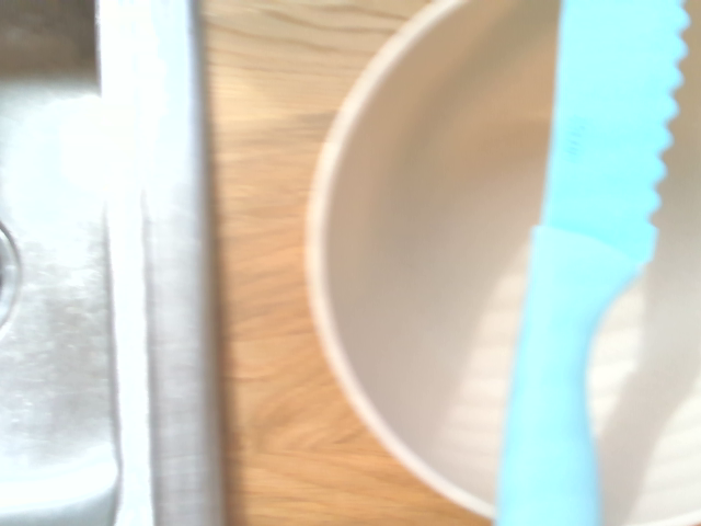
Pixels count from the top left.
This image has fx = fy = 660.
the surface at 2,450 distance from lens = 28 centimeters
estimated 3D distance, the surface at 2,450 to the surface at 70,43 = 18 centimeters
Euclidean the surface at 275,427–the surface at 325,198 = 12 centimeters
